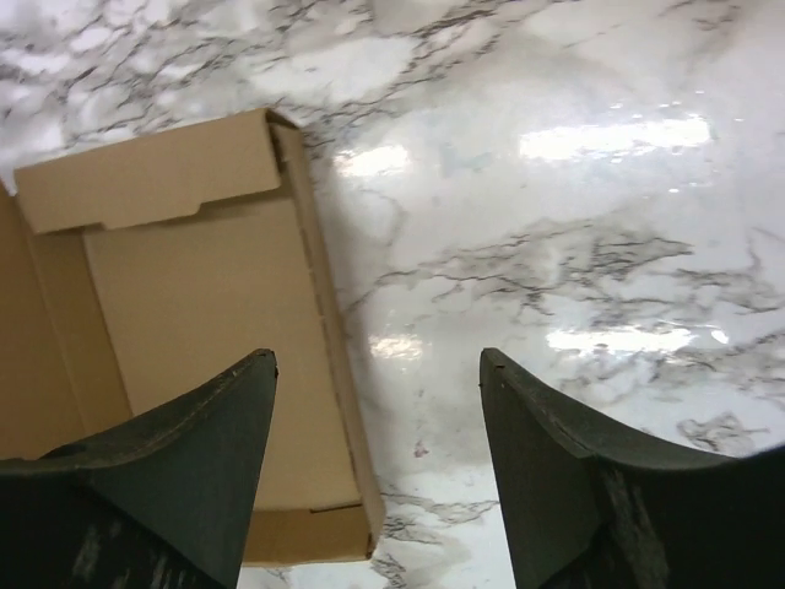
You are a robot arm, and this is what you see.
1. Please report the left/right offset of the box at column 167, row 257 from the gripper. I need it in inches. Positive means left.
+4.4
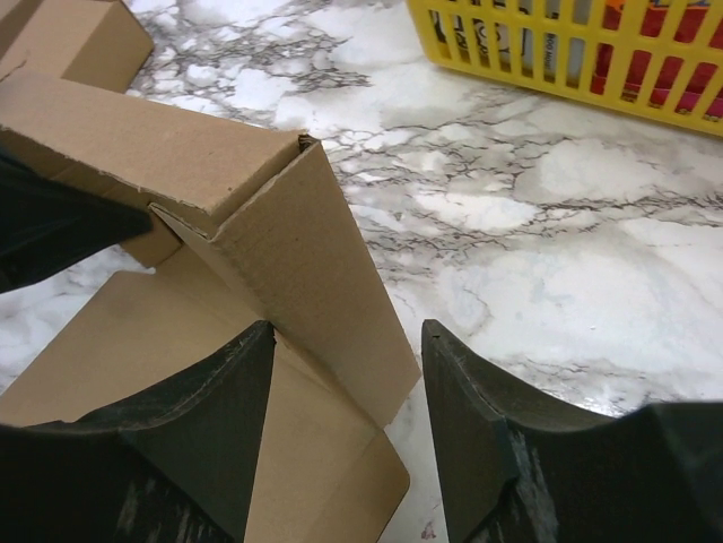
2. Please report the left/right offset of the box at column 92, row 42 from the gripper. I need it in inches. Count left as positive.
+8.9
